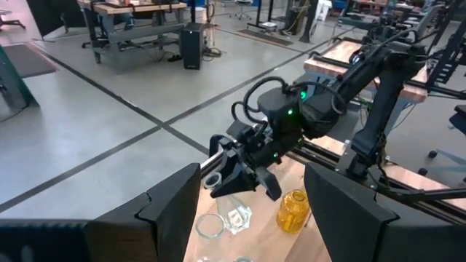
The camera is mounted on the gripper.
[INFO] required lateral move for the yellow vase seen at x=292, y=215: right
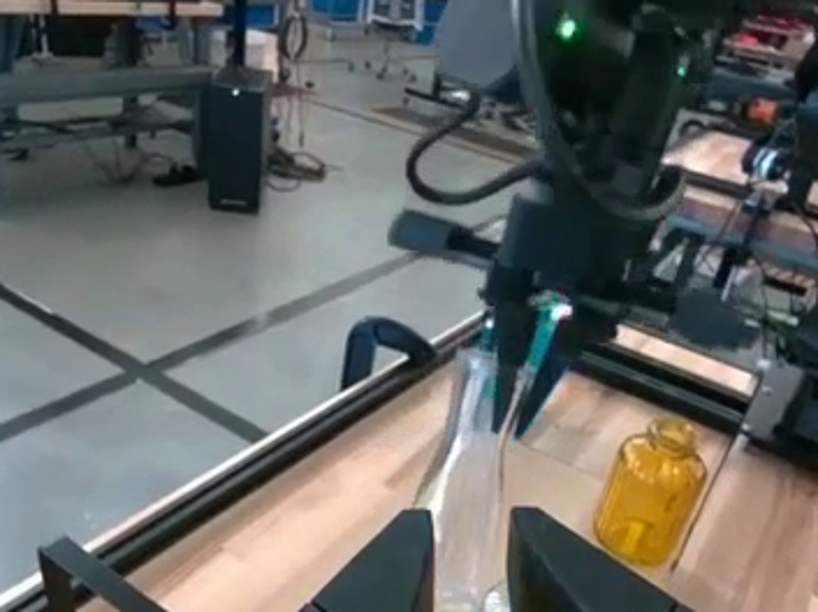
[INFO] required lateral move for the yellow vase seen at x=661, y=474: right
